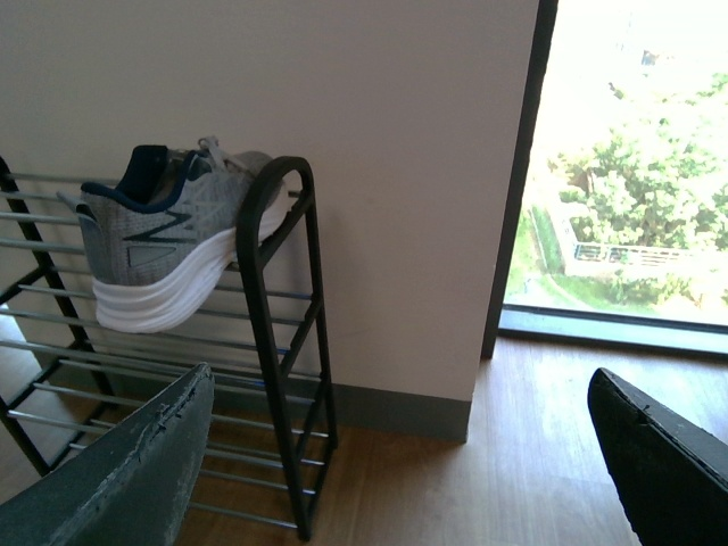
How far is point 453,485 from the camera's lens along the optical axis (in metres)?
0.79

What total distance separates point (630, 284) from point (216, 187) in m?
1.12

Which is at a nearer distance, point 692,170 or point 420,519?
point 420,519

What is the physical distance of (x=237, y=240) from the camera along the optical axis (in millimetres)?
371

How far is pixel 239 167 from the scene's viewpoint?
0.42 meters

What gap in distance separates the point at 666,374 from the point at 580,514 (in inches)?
17.37

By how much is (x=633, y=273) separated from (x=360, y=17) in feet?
3.21

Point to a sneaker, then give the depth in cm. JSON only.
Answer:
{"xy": [172, 243], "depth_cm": 37.1}

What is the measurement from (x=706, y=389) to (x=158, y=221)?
1122mm

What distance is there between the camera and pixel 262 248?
1.389 ft

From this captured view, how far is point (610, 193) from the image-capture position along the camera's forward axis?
1.03m

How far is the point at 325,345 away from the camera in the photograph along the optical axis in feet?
2.55

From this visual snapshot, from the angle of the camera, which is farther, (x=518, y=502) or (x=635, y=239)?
(x=635, y=239)

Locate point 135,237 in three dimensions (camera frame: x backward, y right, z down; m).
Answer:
(-0.354, -0.179, -0.032)

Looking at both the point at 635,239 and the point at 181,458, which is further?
the point at 635,239

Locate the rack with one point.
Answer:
(280,342)

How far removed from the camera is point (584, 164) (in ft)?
3.27

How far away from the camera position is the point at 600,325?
1.15 meters

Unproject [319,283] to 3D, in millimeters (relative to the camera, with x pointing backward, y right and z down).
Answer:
(-662, -66, 8)
